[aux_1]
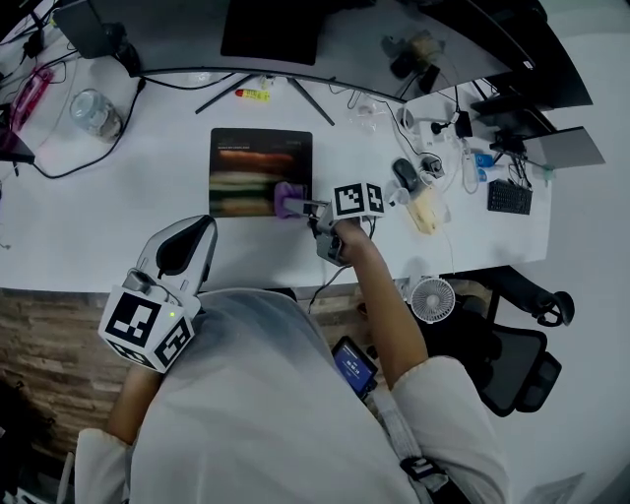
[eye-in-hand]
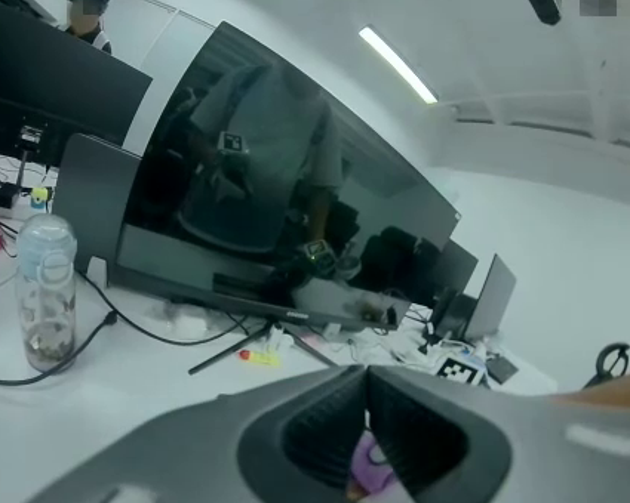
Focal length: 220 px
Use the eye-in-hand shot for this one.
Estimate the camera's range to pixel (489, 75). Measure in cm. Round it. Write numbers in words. One hundred eighty-seven centimetres
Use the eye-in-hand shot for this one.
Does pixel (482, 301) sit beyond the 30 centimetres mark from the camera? Yes
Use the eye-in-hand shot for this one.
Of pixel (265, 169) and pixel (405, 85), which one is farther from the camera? Pixel (405, 85)
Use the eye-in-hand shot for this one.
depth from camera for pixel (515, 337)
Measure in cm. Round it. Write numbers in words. One hundred seventy-three centimetres
